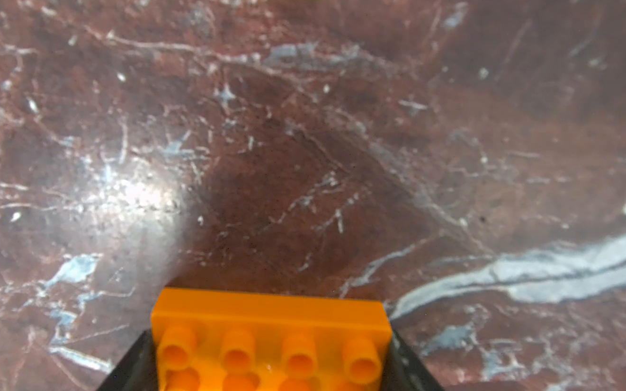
Is distance camera to point (429, 112) smaller than 0.03 meters? (Y/N)

N

distance from camera to point (614, 279)? Tell me briefly.

0.102 meters from the camera.

Relative to the camera, is point (346, 273) nearer than point (281, 47)? (Y/N)

N

What's the distance from my viewpoint to point (624, 334)? Tell me briefly.

I'd estimate 0.111 meters.

Estimate how far from the lens point (540, 160) is. Tell me briefly.

About 0.085 meters.

Report the depth value at point (395, 238). Tell me briefly.

Roughly 0.091 meters from the viewpoint.

